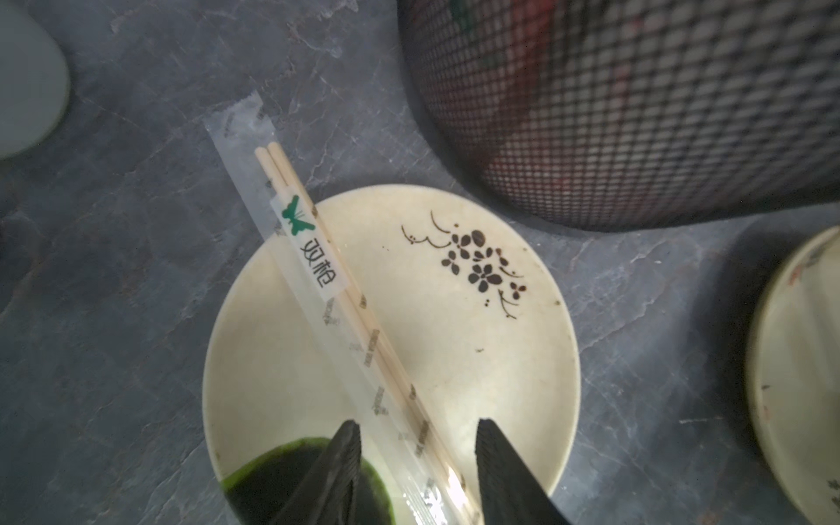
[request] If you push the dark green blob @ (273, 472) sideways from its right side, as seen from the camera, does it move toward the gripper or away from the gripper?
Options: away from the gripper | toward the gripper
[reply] away from the gripper
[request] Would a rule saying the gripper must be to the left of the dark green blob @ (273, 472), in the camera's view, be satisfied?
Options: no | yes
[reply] no
